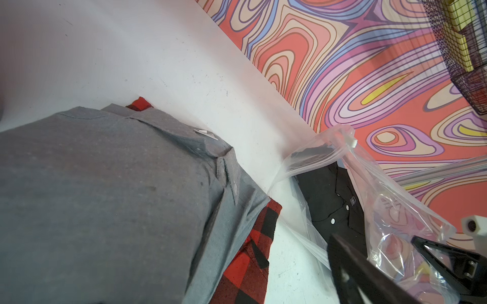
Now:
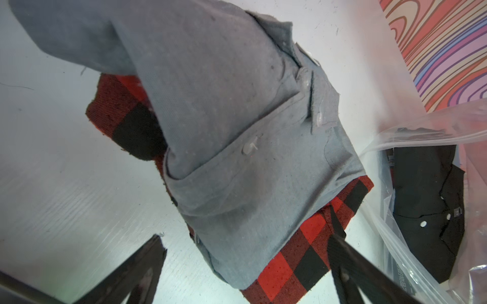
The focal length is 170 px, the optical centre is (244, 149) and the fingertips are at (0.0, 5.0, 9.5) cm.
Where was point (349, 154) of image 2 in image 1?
[252, 189]
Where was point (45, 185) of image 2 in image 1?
out of view
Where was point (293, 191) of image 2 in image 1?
[212, 245]
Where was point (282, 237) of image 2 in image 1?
[209, 291]
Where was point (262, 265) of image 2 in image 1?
out of view
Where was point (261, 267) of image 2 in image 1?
out of view
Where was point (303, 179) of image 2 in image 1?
[219, 229]
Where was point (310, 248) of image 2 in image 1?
[239, 292]
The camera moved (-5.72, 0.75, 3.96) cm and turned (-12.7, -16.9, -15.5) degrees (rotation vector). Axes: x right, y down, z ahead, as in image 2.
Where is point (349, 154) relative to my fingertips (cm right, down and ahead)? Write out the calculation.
Same point in image 1: (252, 189)
Lens distortion: small
Corrected for the turn = (252, 189) rotated by (12.7, 16.9, 15.5) degrees = (297, 159)
Parallax in x = 297 − 349 = -52 px
Pixels from centre = 297 − 244 = 53 px
Depth = (focal length × move right − pixels from centre × move ahead) ÷ parallax = (170 × (-5.72) − 53 × 3.96) ÷ (-52) = (-972.4 − 209.88) ÷ (-52) = -1182.28 ÷ (-52) = 22.7 cm
Right of the camera = (x − centre x) × depth ÷ focal length = (349 − 244) × 22.7 ÷ 170 = 14.0 cm
Down from the camera = (y − centre y) × depth ÷ focal length = (154 − 149) × 22.7 ÷ 170 = 0.7 cm
Offset = (right, down, depth) − fingertips = (14.0, 0.7, 22.7) − (0.0, 5.0, 9.5) = (14.0, -4.3, 13.2) cm
Is that point where the fingertips would close? no
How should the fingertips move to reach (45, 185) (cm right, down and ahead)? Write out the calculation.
Same point in image 1: out of view, so can't triangulate
Depth ≈ 13.3 cm
Right of the camera ≈ -15.6 cm
Down from the camera ≈ 2.6 cm
Offset = (right, down, depth) − fingertips = (-15.6, 2.6, 13.3) − (0.0, 5.0, 9.5) = (-15.6, -2.4, 3.8) cm
Is that point where the fingertips would close? no
